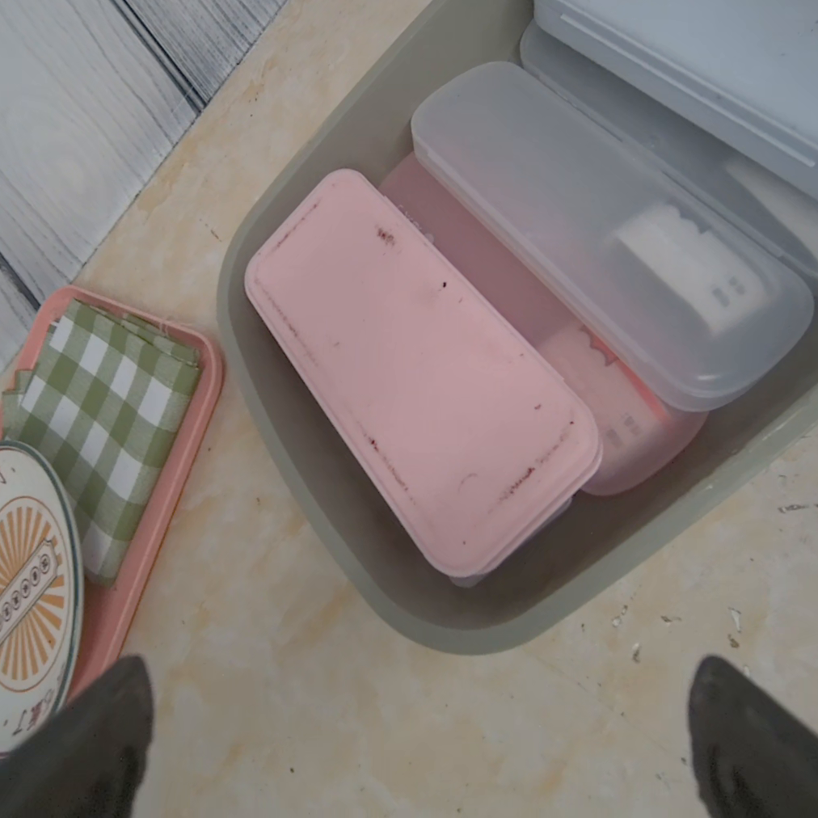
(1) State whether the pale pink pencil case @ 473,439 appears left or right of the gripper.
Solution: Right.
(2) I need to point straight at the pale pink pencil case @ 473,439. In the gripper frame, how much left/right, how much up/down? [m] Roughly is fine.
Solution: Right by 0.03 metres, then down by 0.04 metres.
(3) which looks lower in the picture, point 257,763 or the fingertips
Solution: Point 257,763.
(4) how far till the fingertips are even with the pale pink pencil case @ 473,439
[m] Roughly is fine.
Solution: ~0.13 metres.
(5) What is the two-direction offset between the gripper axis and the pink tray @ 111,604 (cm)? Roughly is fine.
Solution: Left by 19 centimetres, then down by 20 centimetres.
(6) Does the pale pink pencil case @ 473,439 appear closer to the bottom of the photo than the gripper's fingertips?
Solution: No.
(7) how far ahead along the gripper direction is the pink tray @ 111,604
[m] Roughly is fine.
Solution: ~0.18 metres.
